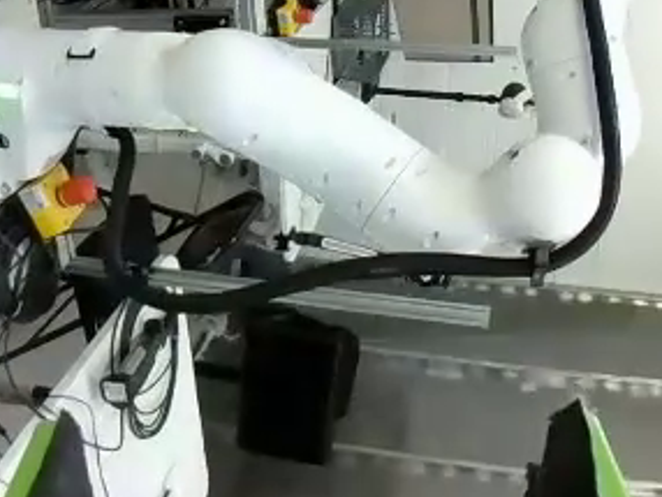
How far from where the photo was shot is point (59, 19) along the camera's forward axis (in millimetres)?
2063

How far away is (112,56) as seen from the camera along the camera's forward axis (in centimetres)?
85.9

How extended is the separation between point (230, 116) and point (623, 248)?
3.257 metres

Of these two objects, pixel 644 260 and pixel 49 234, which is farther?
pixel 644 260

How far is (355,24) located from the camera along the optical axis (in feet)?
8.111

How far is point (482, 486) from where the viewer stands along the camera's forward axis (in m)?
3.216

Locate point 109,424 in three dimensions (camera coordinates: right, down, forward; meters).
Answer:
(-0.311, 0.252, 1.149)

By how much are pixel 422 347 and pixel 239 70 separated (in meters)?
3.178

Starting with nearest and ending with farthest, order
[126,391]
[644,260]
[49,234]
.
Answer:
[49,234], [126,391], [644,260]

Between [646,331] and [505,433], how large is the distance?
92.3cm

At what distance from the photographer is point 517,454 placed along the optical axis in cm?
333.5

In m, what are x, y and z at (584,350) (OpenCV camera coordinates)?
(1.165, 0.469, 3.730)

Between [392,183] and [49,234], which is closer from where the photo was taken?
[392,183]

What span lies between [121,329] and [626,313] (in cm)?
323.5

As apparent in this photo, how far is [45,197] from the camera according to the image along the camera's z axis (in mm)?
1022

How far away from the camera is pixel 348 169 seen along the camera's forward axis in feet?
2.563

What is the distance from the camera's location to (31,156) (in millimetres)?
947

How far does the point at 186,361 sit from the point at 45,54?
662 mm

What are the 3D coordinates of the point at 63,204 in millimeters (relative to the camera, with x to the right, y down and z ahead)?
(-341, -55, 1037)

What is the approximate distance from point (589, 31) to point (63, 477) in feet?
2.414

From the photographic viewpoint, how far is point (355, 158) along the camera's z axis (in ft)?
2.556

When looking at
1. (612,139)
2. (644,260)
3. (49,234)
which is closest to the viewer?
(612,139)
